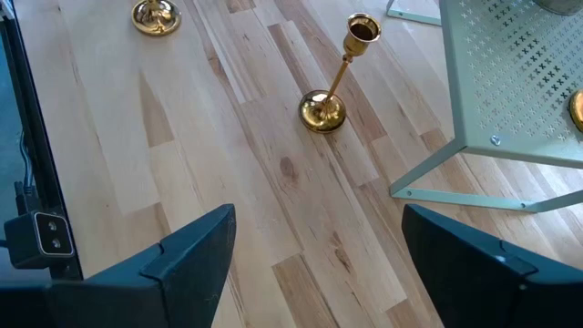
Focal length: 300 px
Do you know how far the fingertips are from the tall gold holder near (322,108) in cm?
about 30 centimeters

